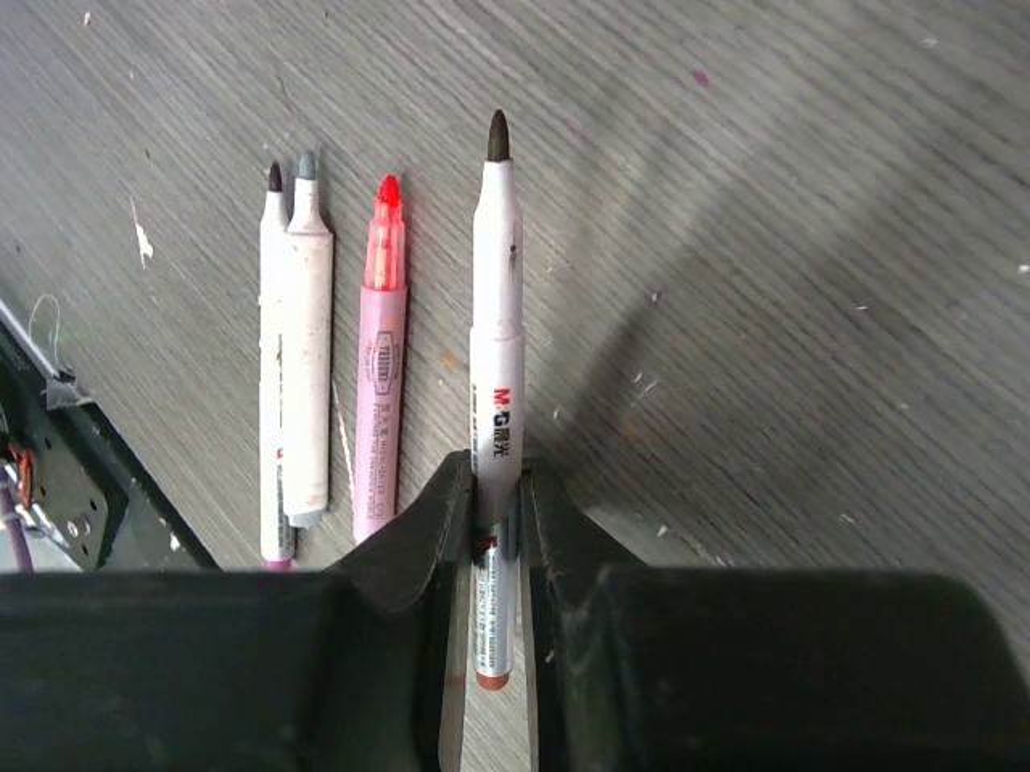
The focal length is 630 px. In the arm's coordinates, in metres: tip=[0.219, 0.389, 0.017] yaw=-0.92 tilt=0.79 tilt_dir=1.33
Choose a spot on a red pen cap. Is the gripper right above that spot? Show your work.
Red pen cap: at (383, 264)
Going straight down, the gripper lands at: (511, 460)
Offset right in the image ≈ -0.029 m
Offset up in the image ≈ 0.046 m
Image right, in the arm's axes = (cos(yaw), sin(yaw)) = (cos(-0.92), sin(-0.92)) = (0.606, -0.796)
Image up, in the arm's axes = (-sin(yaw), cos(yaw)) = (0.796, 0.606)
Move = offset right · image right + offset up · image up = -0.029 · (0.606, -0.796) + 0.046 · (0.796, 0.606) = (0.019, 0.051) m
Goal = tip + move = (0.219, 0.389) + (0.019, 0.051) = (0.238, 0.440) m
Distance to move = √(0.019² + 0.051²) = 0.054 m
Lined up (within 0.02 m)? 0.054 ≥ 0.02, so no
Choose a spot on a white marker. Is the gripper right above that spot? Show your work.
White marker: at (309, 240)
Going straight down, the gripper lands at: (511, 460)
Offset right in the image ≈ -0.054 m
Offset up in the image ≈ 0.051 m
Image right, in the arm's axes = (cos(yaw), sin(yaw)) = (cos(-0.92), sin(-0.92)) = (0.606, -0.796)
Image up, in the arm's axes = (-sin(yaw), cos(yaw)) = (0.796, 0.606)
Move = offset right · image right + offset up · image up = -0.054 · (0.606, -0.796) + 0.051 · (0.796, 0.606) = (0.008, 0.074) m
Goal = tip + move = (0.219, 0.389) + (0.008, 0.074) = (0.227, 0.463) m
Distance to move = √(0.008² + 0.074²) = 0.074 m
Lined up (within 0.02 m)? 0.074 ≥ 0.02, so no
